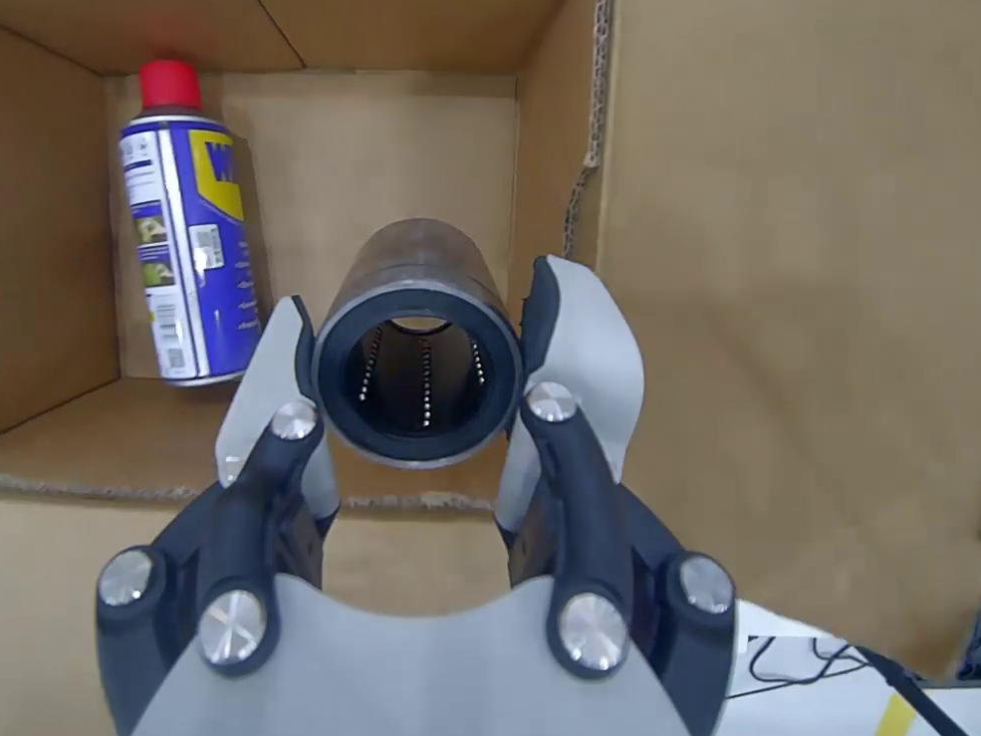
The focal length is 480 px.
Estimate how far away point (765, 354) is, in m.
0.141
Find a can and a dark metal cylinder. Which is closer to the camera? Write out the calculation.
Can: pixel (188, 243), depth ≈ 27.2 cm
Dark metal cylinder: pixel (409, 254), depth ≈ 12.1 cm
Depths: 12.1 < 27.2
Answer: dark metal cylinder
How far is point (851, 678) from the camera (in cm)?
102.8
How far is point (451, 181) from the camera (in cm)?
32.9
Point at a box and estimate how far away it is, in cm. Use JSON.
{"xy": [757, 190], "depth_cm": 13.9}
